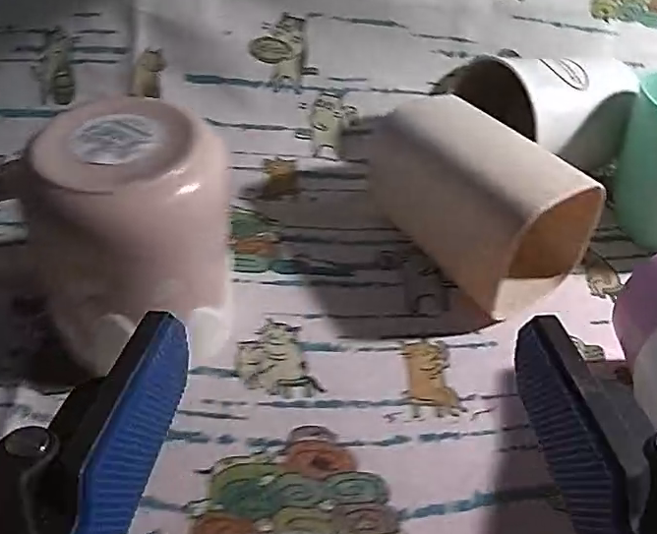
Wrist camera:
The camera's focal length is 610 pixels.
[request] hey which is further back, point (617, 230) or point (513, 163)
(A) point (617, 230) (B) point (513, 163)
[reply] A
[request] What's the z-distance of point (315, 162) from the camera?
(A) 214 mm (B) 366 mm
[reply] B
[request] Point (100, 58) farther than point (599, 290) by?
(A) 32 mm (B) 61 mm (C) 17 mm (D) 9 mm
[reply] B
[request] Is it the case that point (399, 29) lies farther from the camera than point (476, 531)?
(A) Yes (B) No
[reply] A
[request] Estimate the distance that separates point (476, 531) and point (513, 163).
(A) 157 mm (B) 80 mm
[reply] A
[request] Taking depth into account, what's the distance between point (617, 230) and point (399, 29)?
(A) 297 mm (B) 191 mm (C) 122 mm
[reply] B
